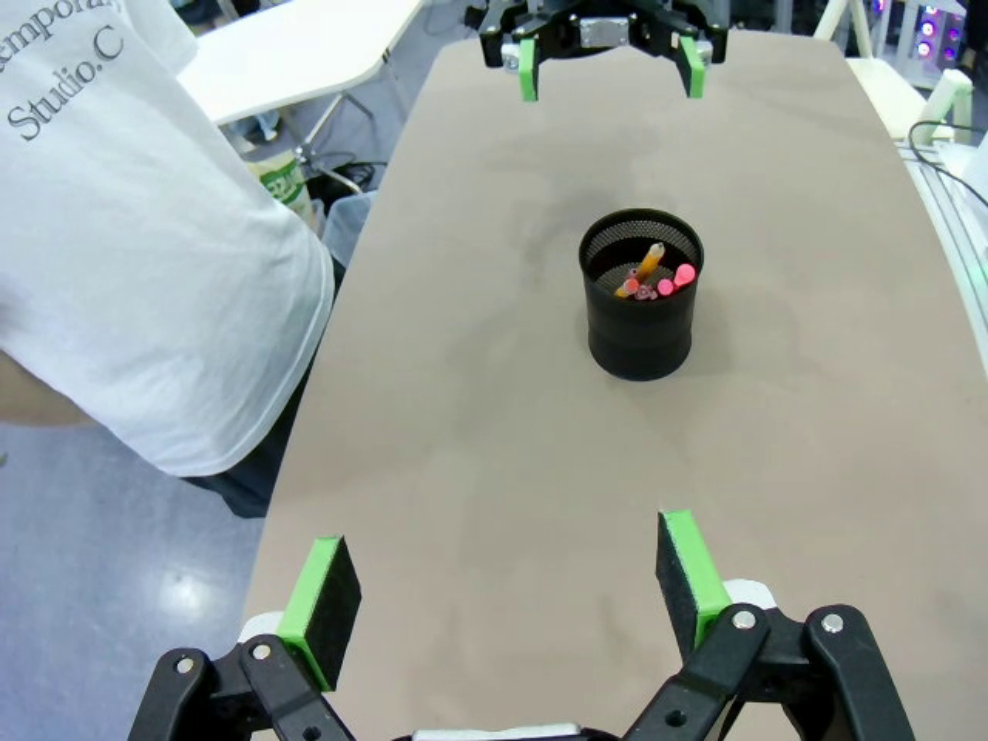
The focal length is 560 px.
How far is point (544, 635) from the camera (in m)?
0.34
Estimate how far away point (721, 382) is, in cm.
40.2
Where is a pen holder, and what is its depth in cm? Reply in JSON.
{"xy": [639, 338], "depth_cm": 37.1}
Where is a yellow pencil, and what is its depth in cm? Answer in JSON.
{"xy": [656, 250], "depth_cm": 36.4}
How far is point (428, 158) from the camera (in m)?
0.61
